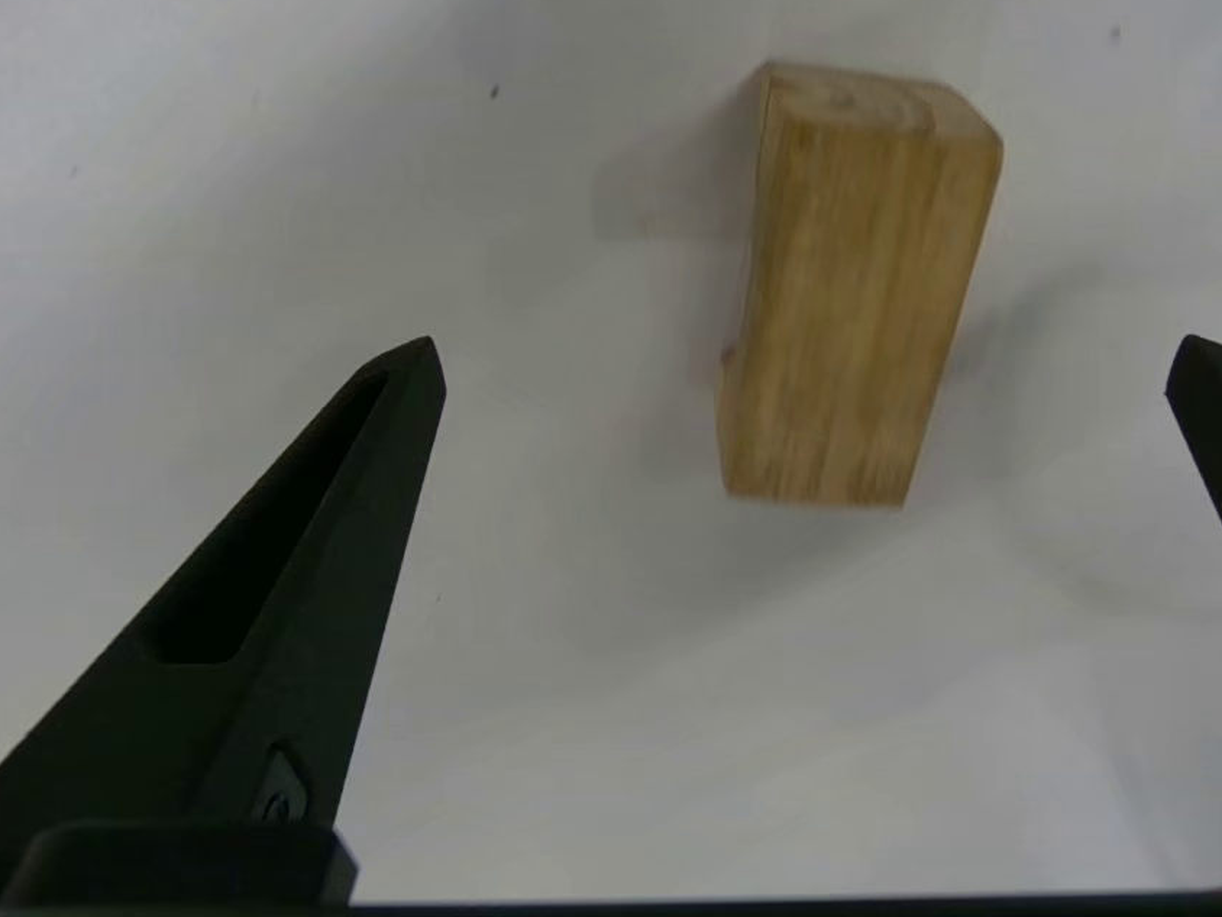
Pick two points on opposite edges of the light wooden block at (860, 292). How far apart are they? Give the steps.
Actual size ≈ 3.0 cm
Endpoints: (750, 276), (961, 307)
Apparent size = √((961 - 750)² + (307 - 276)²) = 213 px
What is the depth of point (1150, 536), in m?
0.198
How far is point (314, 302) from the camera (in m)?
0.157
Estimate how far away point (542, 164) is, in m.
0.146
